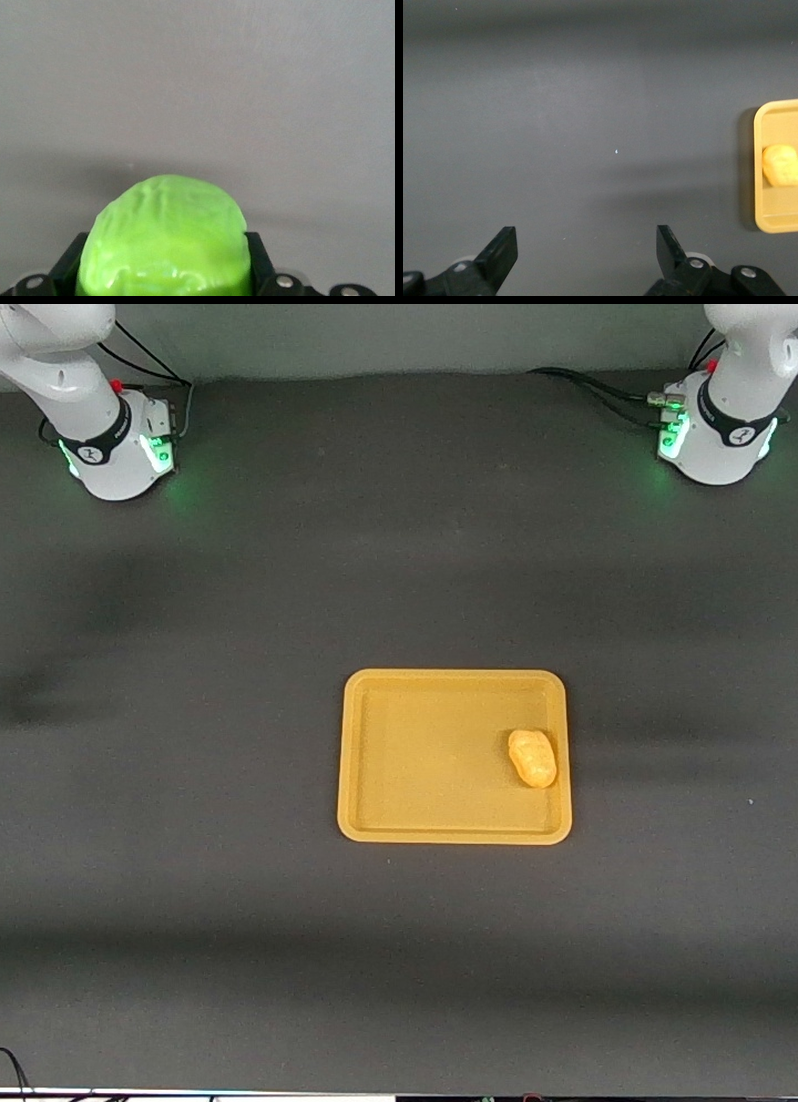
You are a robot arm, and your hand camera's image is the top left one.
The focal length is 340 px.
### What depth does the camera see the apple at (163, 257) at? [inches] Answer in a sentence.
The camera sees the apple at (163, 257) at a depth of 4.6 inches.

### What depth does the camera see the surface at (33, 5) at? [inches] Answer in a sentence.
The camera sees the surface at (33, 5) at a depth of 11.5 inches.

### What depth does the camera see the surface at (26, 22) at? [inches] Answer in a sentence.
The camera sees the surface at (26, 22) at a depth of 11.7 inches.

